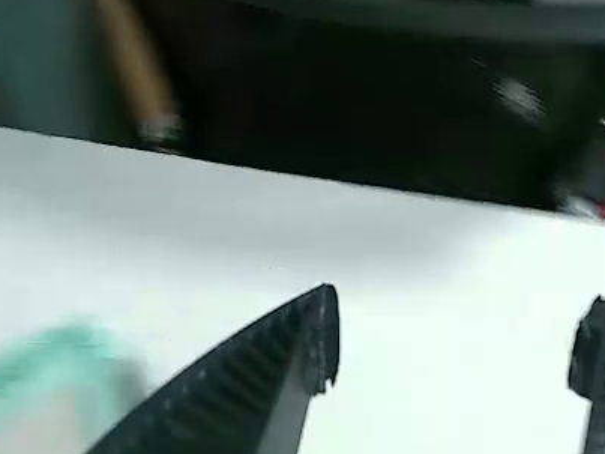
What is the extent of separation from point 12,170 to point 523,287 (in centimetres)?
42.6

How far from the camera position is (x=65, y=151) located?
0.611 m

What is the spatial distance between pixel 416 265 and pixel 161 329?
184 millimetres

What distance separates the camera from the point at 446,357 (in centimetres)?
44.4

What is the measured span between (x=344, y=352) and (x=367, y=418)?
4.9 cm

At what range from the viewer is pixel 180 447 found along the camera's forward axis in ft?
0.309

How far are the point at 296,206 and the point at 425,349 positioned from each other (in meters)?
0.163

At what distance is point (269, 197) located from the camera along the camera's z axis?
0.555m

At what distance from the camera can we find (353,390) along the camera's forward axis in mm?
431

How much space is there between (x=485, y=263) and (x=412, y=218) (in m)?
0.070

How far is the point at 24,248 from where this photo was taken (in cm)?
53.2

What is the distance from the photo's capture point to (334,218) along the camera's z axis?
21.09 inches

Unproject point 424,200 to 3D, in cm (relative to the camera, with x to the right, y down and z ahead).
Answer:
(9.9, -2.1, 54.4)

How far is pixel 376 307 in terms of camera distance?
1.552ft

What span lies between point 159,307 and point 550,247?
0.291 metres

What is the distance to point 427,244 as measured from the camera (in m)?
0.512

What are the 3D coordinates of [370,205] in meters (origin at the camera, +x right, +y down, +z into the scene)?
(0.054, -0.017, 0.543)

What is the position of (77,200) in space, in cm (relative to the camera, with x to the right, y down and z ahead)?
(-17.8, -2.2, 56.5)
